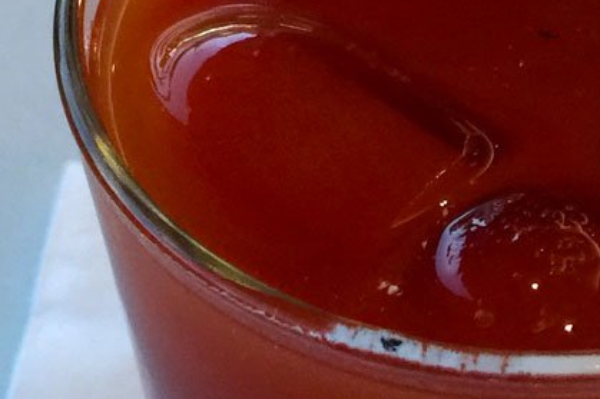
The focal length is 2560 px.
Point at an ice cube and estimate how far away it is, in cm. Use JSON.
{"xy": [312, 123], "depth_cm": 22.2}
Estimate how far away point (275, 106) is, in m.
0.224
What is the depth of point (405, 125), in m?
0.222
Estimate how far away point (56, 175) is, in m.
0.308
